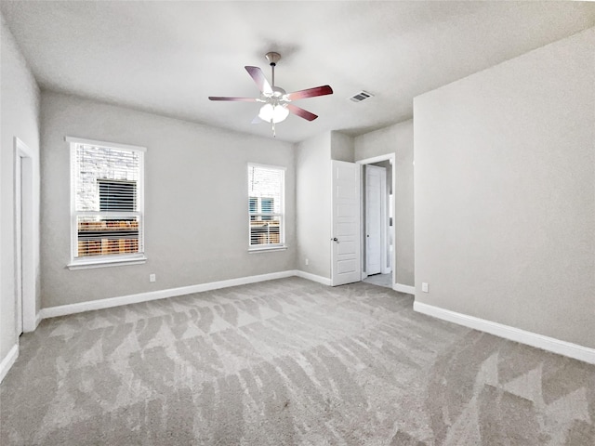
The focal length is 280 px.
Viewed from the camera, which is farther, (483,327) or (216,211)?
(216,211)

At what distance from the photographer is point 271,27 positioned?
7.93ft

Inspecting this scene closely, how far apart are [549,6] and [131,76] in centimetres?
409

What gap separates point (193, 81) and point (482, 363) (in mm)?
4245

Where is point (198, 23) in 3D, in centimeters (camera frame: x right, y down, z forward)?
(-85, -171, 238)

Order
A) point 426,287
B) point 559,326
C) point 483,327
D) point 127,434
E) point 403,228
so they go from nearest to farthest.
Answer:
point 127,434 < point 559,326 < point 483,327 < point 426,287 < point 403,228

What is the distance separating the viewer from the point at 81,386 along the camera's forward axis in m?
2.15

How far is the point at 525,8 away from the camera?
2.21 meters

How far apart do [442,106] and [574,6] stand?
4.51ft

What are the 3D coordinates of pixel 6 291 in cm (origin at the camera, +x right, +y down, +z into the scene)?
(-250, 59, 238)

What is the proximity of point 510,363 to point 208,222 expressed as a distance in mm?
4512

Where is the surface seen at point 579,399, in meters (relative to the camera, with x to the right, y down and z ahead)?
(2.00, 1.25, 1.97)

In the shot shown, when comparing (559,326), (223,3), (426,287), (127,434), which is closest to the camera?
(127,434)

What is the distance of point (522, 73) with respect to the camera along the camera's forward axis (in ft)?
9.34

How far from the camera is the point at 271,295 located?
4656 mm

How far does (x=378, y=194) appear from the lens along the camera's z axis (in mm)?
6336

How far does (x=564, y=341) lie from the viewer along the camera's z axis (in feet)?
8.54

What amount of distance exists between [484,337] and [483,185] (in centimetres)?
167

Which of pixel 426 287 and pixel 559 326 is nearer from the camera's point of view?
pixel 559 326

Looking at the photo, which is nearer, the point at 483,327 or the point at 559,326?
the point at 559,326

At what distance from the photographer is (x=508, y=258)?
117 inches

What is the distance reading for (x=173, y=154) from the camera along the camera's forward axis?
4645 millimetres

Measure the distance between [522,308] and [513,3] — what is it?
2760 millimetres
